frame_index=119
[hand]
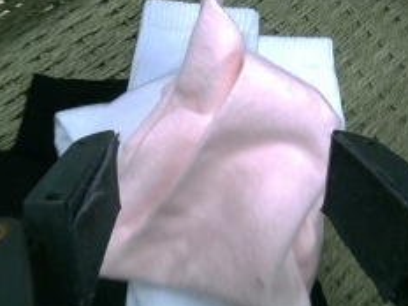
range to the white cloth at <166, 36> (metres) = 0.220
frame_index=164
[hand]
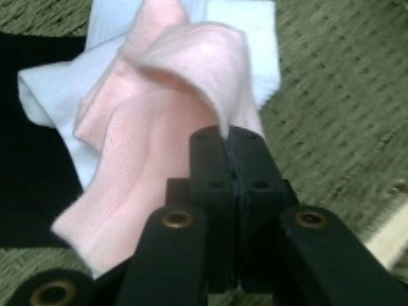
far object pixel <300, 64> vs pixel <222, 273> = pixel <300, 64>
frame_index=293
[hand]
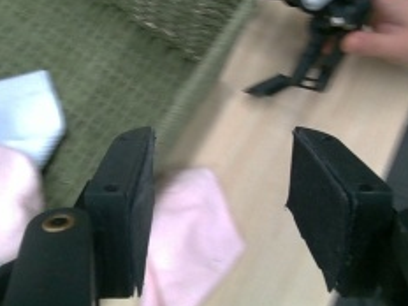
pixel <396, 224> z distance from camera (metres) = 0.072
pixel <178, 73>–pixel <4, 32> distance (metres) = 0.163
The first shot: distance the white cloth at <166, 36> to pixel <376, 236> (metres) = 0.173
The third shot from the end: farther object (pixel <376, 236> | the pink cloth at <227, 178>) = pink cloth at <227, 178>
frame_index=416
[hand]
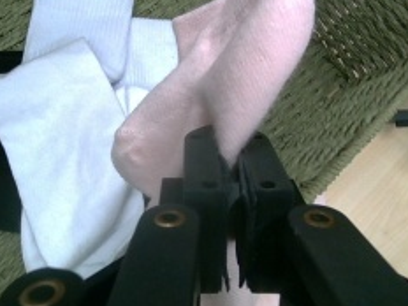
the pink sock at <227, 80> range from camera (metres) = 0.097
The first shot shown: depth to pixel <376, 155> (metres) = 0.087
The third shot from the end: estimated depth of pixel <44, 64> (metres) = 0.213
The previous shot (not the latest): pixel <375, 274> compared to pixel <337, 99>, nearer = pixel <375, 274>
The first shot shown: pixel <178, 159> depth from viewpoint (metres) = 0.150
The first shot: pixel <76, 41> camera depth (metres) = 0.221
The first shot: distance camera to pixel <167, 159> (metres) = 0.150
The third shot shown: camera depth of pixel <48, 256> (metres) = 0.061
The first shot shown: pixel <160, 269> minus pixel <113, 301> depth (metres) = -0.030
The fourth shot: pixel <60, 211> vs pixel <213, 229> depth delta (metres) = 0.146
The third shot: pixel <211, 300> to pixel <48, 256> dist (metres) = 0.287
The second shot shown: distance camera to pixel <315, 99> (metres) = 0.267
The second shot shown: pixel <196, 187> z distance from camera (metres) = 0.082
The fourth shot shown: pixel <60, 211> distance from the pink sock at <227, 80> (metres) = 0.169
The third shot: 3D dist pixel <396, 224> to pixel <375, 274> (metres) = 0.013
